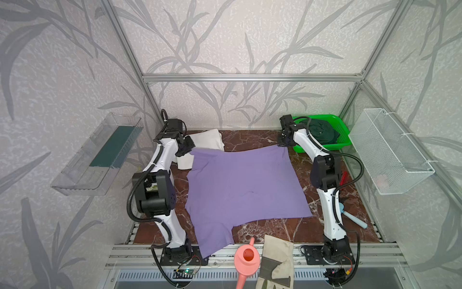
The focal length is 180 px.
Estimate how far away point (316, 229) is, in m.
0.824
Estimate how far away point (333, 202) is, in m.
0.640
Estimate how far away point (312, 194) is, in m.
0.937
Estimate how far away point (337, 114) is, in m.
1.208
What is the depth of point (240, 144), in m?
1.158
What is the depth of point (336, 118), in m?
1.178
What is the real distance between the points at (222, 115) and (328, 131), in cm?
70.6
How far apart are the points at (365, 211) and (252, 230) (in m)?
0.575
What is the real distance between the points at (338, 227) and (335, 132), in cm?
69.4
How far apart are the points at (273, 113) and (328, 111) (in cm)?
36.8
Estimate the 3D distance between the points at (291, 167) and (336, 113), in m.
0.513
